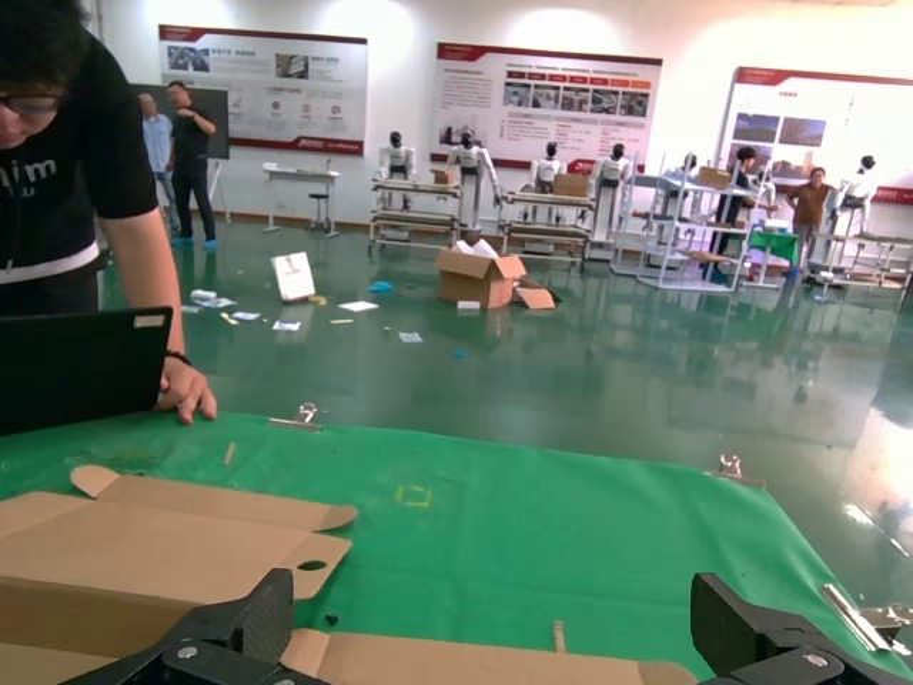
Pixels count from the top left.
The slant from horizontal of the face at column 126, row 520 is 15°.
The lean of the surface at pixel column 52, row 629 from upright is 11°.
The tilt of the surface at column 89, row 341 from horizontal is 62°.
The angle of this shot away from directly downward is 72°.
